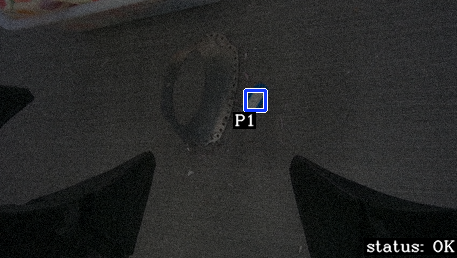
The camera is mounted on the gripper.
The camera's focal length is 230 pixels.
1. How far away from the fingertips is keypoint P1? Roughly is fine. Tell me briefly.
My estimate: 19 centimeters.
